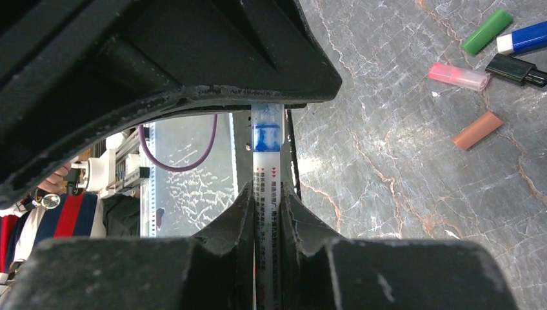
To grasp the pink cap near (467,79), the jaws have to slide right.
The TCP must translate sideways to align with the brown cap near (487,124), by 15.1 cm to the right.
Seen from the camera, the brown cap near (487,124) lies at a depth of 19.2 cm.
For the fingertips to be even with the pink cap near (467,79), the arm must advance 8.9 cm.
